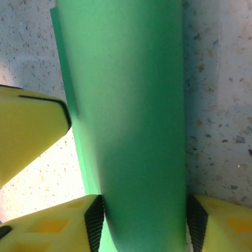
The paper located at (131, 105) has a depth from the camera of seven centimetres.
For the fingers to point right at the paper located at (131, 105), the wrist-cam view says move up.
